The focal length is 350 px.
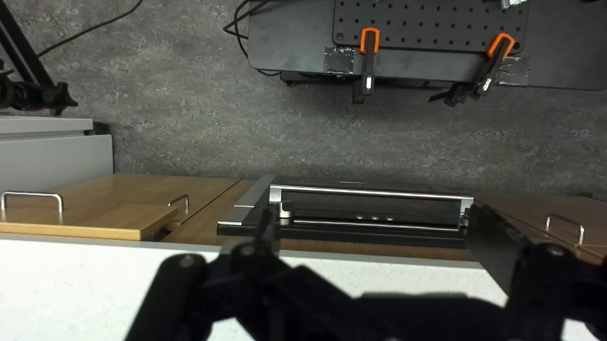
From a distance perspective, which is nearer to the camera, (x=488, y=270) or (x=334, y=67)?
(x=488, y=270)

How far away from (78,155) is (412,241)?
1.099 meters

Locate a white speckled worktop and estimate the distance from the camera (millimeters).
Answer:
(70, 284), 504 millimeters

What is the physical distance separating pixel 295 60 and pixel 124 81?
999 millimetres

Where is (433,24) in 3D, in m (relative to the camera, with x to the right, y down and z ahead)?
(0.200, -0.231, 0.545)

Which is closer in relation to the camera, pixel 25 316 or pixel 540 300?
pixel 540 300

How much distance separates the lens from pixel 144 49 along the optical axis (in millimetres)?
1282

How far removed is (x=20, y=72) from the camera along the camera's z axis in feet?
1.295

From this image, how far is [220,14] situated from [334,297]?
134.6 cm

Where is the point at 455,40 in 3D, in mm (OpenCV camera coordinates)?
(236, -206, 546)

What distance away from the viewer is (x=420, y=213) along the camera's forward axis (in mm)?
769

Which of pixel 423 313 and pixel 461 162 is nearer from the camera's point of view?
pixel 423 313

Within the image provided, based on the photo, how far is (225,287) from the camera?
112 mm

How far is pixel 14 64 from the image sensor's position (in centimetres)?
39.3

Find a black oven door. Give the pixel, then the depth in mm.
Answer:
[369,203], 778 mm

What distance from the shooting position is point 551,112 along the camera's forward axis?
123.4 centimetres

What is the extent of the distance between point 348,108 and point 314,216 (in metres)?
0.671

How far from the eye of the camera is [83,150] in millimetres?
1178

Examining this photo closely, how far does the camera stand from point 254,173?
1.322 metres
